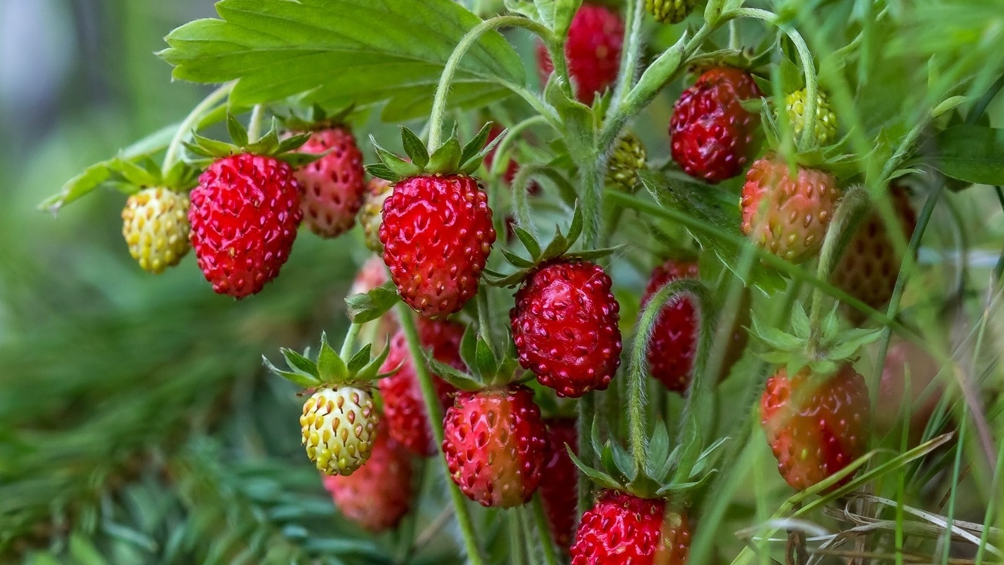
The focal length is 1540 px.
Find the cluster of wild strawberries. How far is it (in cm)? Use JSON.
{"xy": [540, 319], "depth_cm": 16.3}
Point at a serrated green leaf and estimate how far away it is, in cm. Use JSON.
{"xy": [342, 46], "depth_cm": 17.4}
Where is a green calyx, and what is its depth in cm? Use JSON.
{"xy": [653, 466], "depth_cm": 16.8}
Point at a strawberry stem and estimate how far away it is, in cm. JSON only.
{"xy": [463, 523], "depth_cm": 18.5}
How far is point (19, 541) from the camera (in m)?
0.23
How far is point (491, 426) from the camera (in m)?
0.17
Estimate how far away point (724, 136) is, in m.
0.17
